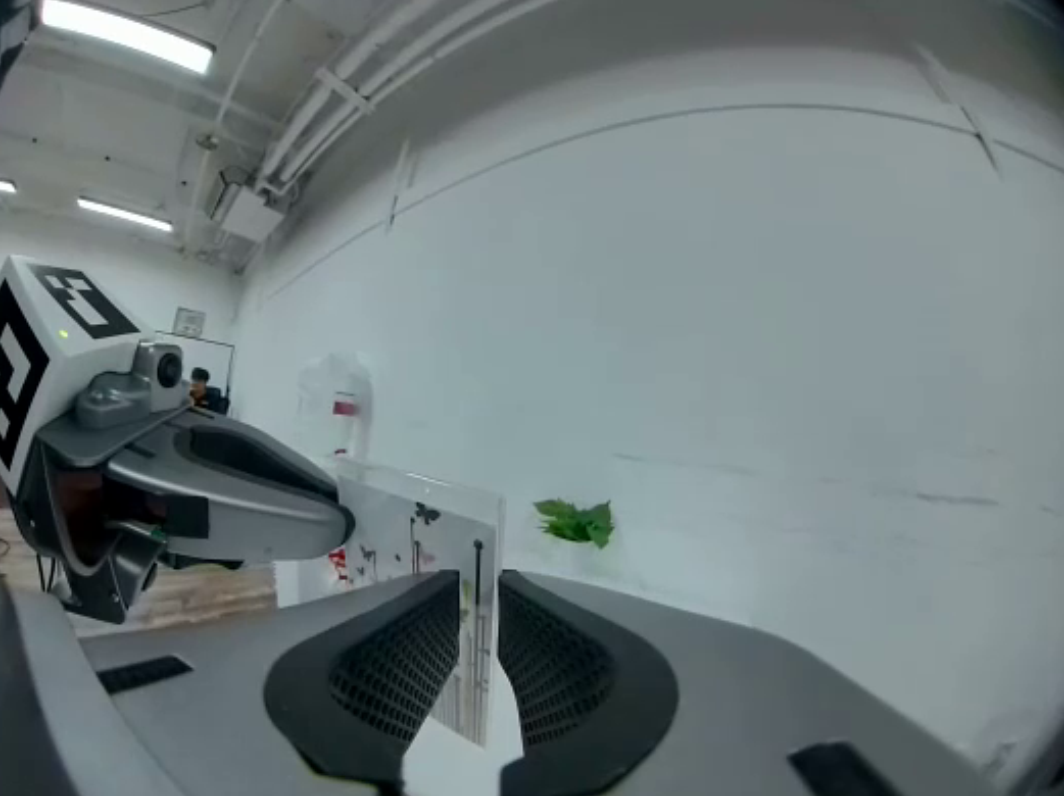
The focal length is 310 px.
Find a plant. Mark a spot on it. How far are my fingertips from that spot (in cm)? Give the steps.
Where the fingertips would meet: pixel (473, 559), depth ~ 10.7 cm
Plant: pixel (572, 523), depth ~ 67.7 cm
Forward = object depth - fingertip depth = 67.7 - 10.7 = 57.0 cm
Right of the fingertips ~ 19.2 cm
Down from the fingertips ~ 20.0 cm
Straight-line distance = sqrt(forward**2 + right**2 + down**2) = sqrt(57.0**2 + 19.2**2 + 20.0**2) = 63.4 cm
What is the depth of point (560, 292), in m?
0.843
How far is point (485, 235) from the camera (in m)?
1.033
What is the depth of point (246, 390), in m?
2.734
